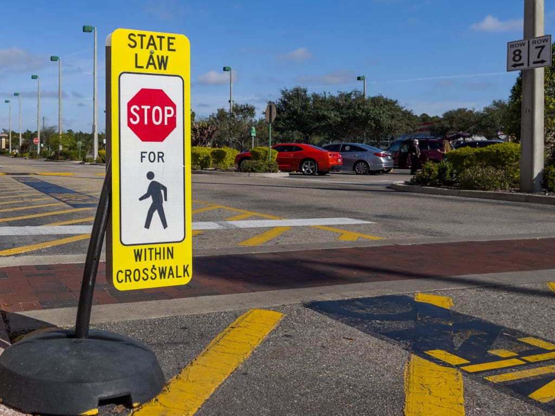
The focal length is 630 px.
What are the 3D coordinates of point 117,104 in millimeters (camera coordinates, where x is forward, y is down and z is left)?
(2998, -496, 765)

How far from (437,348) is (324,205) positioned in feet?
29.7

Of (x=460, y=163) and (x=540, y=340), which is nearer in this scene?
(x=540, y=340)

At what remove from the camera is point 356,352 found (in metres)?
3.94

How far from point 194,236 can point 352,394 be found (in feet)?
18.2

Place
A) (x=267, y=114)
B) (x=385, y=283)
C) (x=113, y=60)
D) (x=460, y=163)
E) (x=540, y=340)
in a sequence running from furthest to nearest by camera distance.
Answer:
(x=267, y=114)
(x=460, y=163)
(x=385, y=283)
(x=540, y=340)
(x=113, y=60)

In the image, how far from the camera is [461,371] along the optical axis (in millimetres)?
3637

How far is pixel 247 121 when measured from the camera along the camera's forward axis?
50.4m

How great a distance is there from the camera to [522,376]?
358 centimetres

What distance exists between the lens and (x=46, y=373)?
2988 millimetres

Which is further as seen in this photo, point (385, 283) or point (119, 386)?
point (385, 283)

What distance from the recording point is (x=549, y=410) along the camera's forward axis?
10.3 ft

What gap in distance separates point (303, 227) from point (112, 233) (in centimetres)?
673

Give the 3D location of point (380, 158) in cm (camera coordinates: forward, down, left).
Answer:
(2738, -216, -448)

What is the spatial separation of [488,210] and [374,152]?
1493 centimetres

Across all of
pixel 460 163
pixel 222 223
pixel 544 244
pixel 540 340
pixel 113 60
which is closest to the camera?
pixel 113 60

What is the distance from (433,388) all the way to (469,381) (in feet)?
0.83

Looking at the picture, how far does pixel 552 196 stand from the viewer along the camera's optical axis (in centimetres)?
1414

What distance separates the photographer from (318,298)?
205 inches

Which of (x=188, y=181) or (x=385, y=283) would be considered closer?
(x=188, y=181)

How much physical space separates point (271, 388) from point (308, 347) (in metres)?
0.73

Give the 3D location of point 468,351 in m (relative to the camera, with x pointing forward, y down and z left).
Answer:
(3.99, 0.92, -1.21)

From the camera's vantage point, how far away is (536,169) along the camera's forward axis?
14789mm
